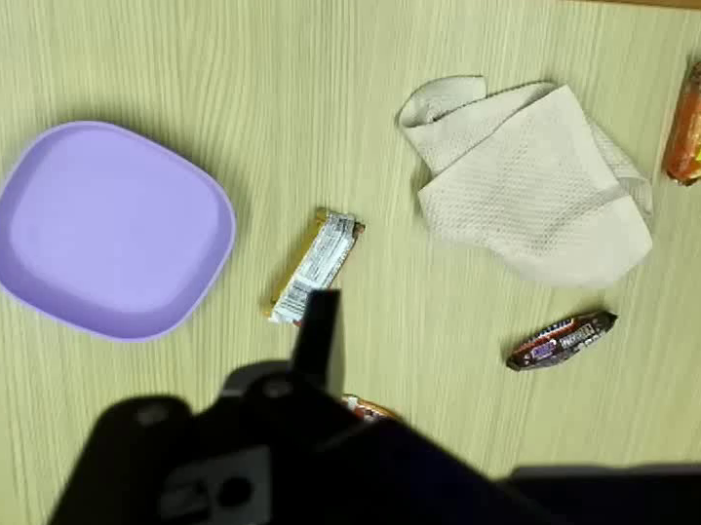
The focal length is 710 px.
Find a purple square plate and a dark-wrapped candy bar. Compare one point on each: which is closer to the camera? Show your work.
Purple square plate: pixel (111, 232), depth ≈ 62.9 cm
Dark-wrapped candy bar: pixel (561, 339), depth ≈ 75.9 cm
Depths: 62.9 < 75.9
Answer: purple square plate
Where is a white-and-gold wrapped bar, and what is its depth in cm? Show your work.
Pixel: (317, 267)
Opposite edges: (289, 323), (343, 213)
Size in pixels = √((343 - 289)² + (323 - 213)²) = 123 px
Actual size ≈ 11.8 cm
Depth = focal length · actual size / size in pixels = 710 · 11.8 / 123 = 68.1 cm
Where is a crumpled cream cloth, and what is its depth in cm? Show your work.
Pixel: (531, 183)
Opposite edges: (517, 270), (532, 82)
Size in pixels = √((532 - 517)² + (270 - 82)²) = 189 px
Actual size ≈ 17.6 cm
Depth = focal length · actual size / size in pixels = 710 · 17.6 / 189 = 66.1 cm
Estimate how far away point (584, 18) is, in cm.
64.4
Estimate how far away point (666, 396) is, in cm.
84.0
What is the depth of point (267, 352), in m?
0.71
